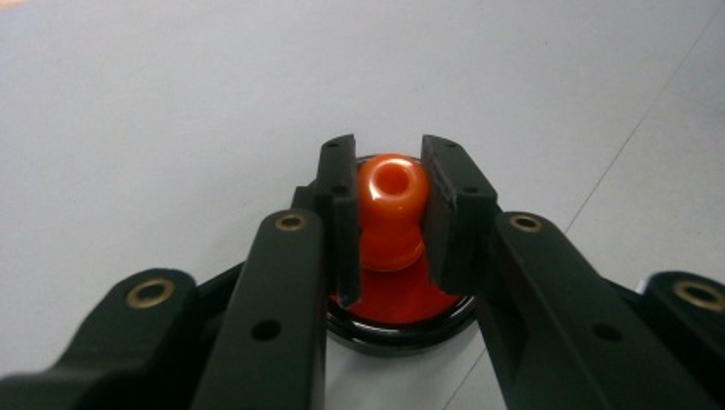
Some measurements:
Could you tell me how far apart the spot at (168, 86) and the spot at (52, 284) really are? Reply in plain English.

Approximately 9.8 centimetres.

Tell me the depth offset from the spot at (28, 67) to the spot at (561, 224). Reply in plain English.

That's about -4.1 centimetres.

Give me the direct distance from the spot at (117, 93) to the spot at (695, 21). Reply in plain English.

31.2 centimetres

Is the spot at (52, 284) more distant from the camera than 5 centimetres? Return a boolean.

true

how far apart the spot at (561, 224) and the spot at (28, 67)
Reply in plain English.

approx 24.7 centimetres

